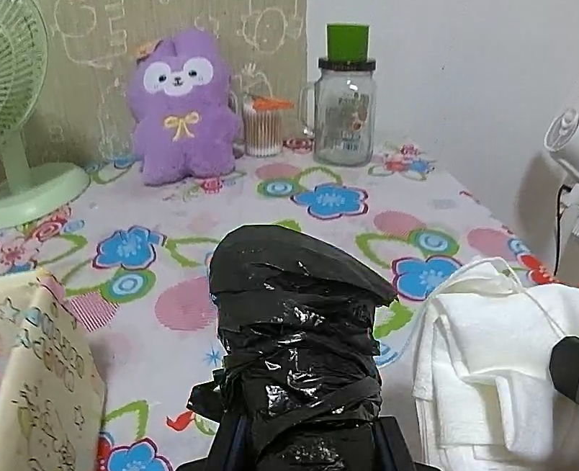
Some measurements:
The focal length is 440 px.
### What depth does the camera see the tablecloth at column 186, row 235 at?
approximately 17.0 inches

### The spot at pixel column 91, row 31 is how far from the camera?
approximately 22.1 inches

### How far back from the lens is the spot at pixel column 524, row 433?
approximately 4.7 inches

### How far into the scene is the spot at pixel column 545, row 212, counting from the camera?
approximately 33.7 inches

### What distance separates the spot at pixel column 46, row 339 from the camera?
approximately 7.1 inches

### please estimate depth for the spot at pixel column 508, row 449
approximately 4.7 inches

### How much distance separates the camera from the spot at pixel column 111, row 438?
approximately 9.0 inches

